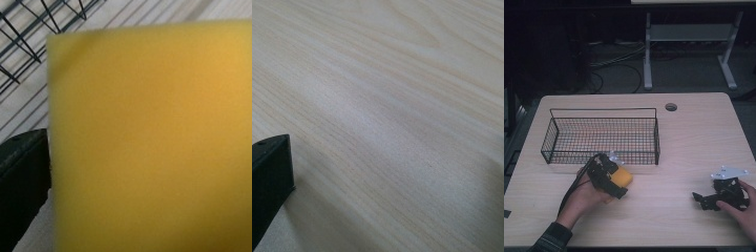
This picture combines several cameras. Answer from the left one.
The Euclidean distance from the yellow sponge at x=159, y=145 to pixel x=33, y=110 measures 6.2 cm.
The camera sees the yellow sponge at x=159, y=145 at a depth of 7.8 cm.
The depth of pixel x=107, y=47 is 8.4 cm.
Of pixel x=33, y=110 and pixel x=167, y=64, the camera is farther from pixel x=33, y=110.
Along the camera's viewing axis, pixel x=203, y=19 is 11.6 cm out.
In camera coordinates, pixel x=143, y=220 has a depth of 7.4 cm.
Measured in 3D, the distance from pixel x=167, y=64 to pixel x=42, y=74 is 6.0 cm.
